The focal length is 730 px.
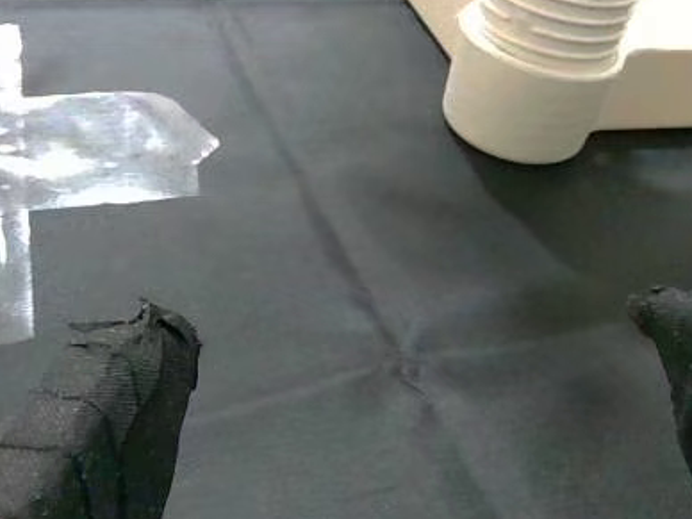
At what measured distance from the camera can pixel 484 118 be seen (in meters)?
0.24

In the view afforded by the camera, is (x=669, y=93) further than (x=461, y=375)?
Yes

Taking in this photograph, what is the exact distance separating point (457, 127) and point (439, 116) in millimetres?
14

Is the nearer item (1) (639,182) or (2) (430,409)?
(2) (430,409)

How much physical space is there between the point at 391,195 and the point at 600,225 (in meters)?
0.07

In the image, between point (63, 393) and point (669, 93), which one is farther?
point (669, 93)

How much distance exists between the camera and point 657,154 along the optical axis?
0.27 m

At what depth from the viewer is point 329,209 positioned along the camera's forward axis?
0.728ft

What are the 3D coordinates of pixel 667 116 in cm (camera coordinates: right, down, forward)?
(12.4, -5.5, 27.5)

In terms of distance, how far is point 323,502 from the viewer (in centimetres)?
15.5

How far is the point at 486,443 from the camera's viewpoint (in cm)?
17.0

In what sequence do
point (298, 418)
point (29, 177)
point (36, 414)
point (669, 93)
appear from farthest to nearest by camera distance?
1. point (669, 93)
2. point (29, 177)
3. point (298, 418)
4. point (36, 414)

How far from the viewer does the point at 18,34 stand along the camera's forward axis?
0.27 meters

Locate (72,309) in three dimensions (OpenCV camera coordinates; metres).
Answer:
(-0.067, 0.012, 0.183)

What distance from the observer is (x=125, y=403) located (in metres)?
0.08

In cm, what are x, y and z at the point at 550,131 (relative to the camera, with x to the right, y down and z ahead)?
(6.9, -4.3, 24.3)

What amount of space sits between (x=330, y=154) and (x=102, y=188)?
7.3 centimetres

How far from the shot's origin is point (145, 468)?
8.2 cm

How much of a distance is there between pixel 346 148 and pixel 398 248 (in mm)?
49

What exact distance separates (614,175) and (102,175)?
17.1 centimetres

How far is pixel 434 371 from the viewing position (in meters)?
0.18

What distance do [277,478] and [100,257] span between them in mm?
79

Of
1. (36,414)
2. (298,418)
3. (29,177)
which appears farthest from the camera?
(29,177)
